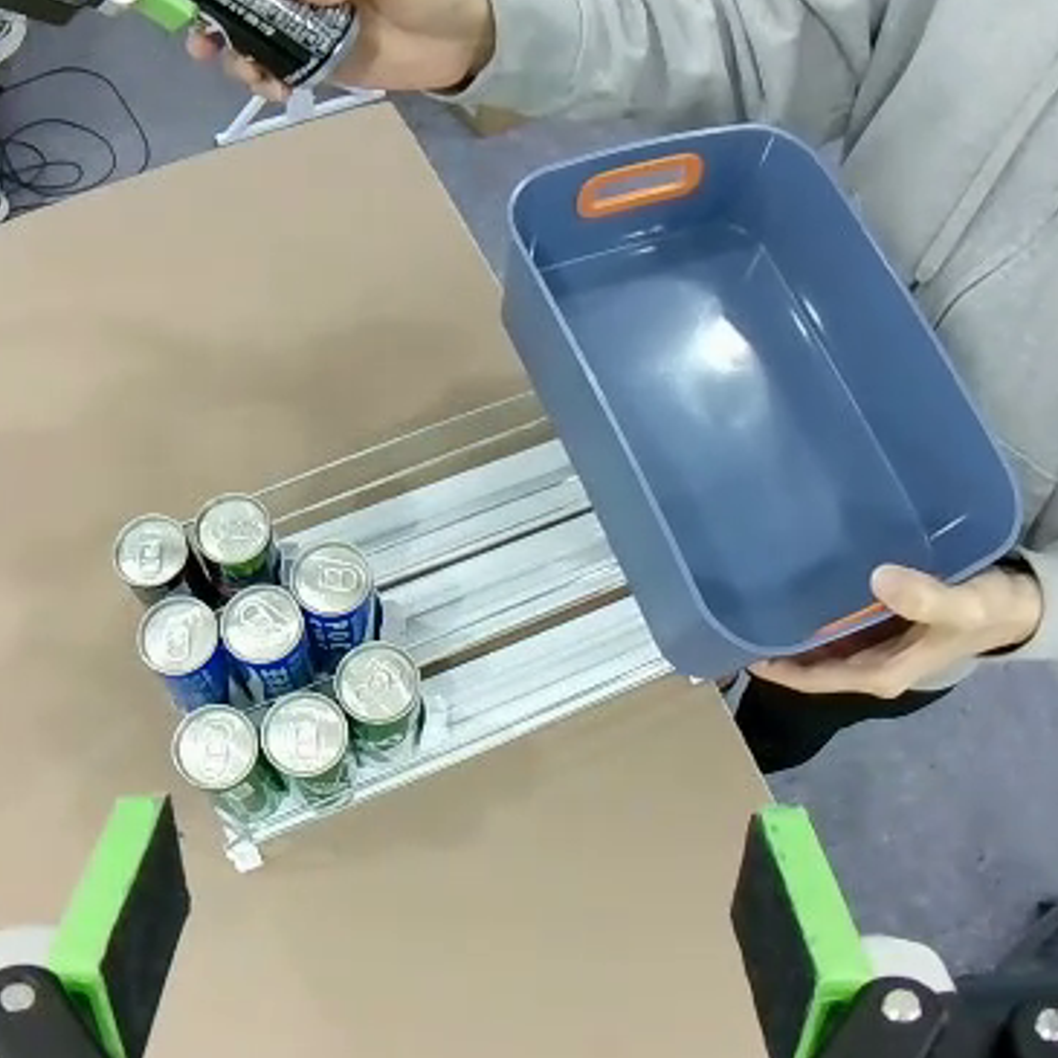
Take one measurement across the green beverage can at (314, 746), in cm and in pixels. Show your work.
Actual span ≈ 5.0 cm
Edges: (284, 777), (344, 718)
Span in the image = √((344 − 284)² + (777 − 718)²) = 84 px
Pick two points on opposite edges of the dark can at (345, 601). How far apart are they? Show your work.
Actual span ≈ 4.5 cm
Edges: (305, 614), (374, 592)
Span in the image = √((374 − 305)² + (614 − 592)²) = 72 px
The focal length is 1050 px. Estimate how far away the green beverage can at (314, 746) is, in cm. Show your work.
Distance from the camera = focal length × actual span ÷ span in the image = 1050 × 5.0 ÷ 84 = 62.5 cm
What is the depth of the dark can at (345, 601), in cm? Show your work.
Distance from the camera = focal length × actual span ÷ span in the image = 1050 × 4.5 ÷ 72 = 65.6 cm
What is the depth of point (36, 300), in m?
0.911
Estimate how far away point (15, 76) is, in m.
2.266
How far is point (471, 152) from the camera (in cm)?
215.0
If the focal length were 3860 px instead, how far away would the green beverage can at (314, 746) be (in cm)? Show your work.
Distance from the camera = focal length × actual span ÷ span in the image = 3860 × 5.0 ÷ 84 = 229.8 cm
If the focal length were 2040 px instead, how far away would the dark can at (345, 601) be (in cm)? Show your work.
Distance from the camera = focal length × actual span ÷ span in the image = 2040 × 4.5 ÷ 72 = 127.5 cm
